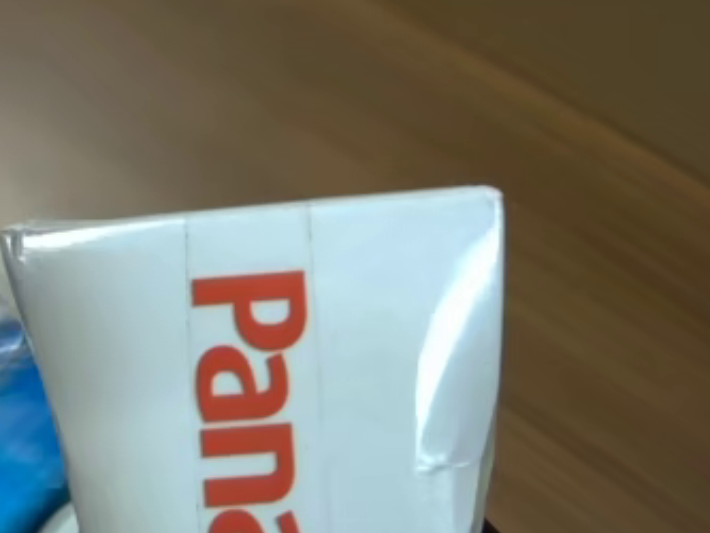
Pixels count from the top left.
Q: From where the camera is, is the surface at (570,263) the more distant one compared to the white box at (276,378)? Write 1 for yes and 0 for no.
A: 1
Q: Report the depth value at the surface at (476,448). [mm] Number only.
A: 67
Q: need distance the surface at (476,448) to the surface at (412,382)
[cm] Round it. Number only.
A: 1
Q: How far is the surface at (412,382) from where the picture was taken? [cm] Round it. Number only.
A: 7
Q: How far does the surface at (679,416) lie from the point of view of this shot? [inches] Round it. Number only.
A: 17
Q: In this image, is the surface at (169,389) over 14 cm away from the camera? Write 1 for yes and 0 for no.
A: 0
